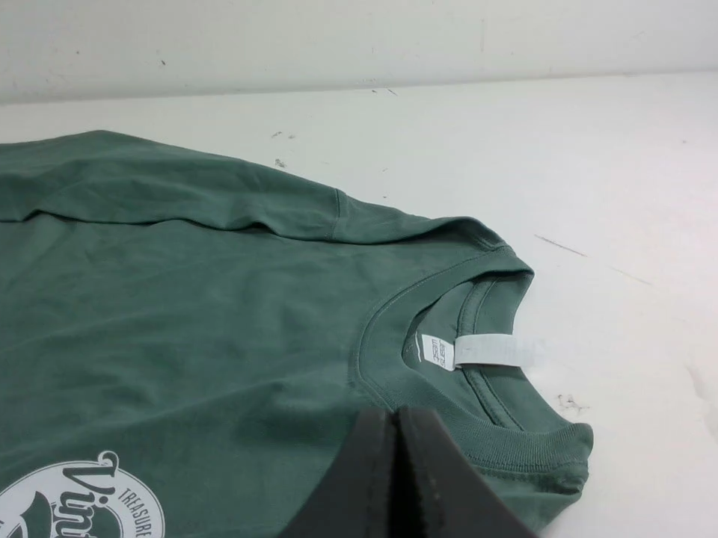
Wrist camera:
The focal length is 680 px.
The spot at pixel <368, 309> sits 40.1 centimeters from the camera.
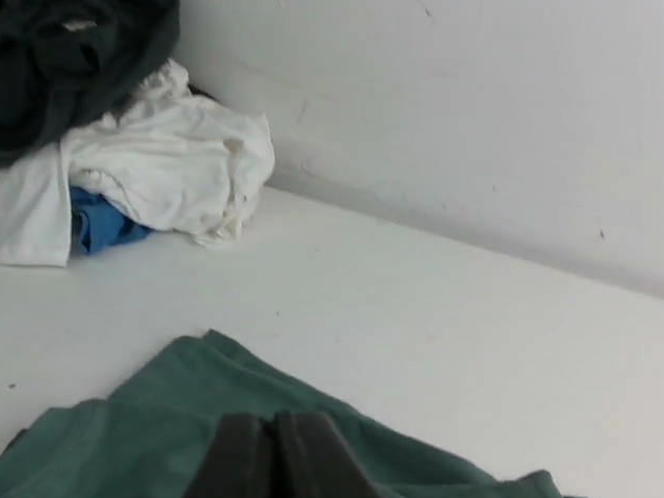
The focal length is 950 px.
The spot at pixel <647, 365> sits 68.9 centimeters from the camera.
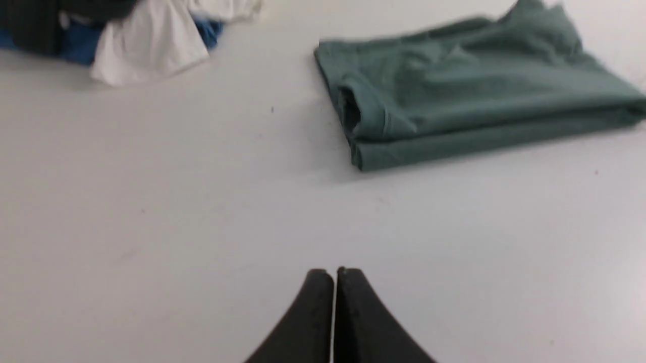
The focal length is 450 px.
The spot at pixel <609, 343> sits 33.4 centimeters from the camera.
